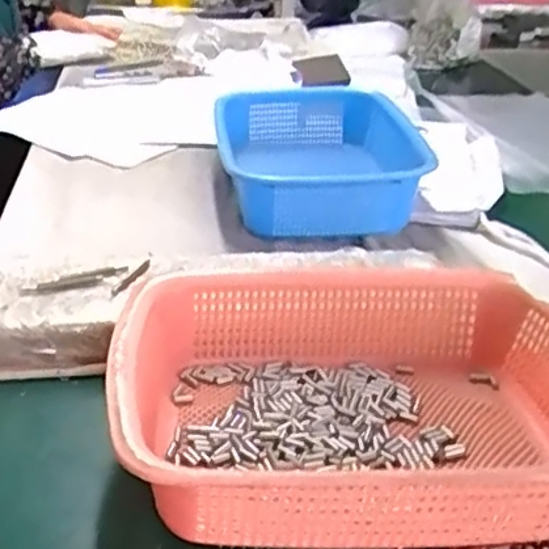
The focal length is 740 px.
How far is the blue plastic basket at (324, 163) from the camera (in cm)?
82.0
